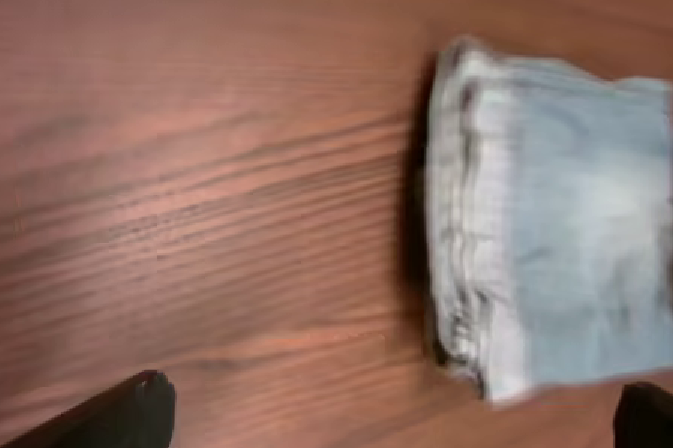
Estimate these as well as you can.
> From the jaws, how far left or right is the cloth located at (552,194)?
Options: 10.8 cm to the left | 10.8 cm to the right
10.8 cm to the right
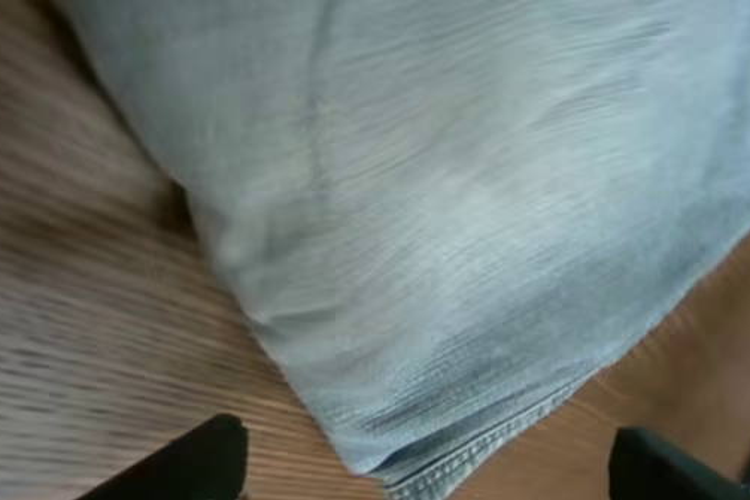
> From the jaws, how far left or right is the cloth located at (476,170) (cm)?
1.5 cm to the right.
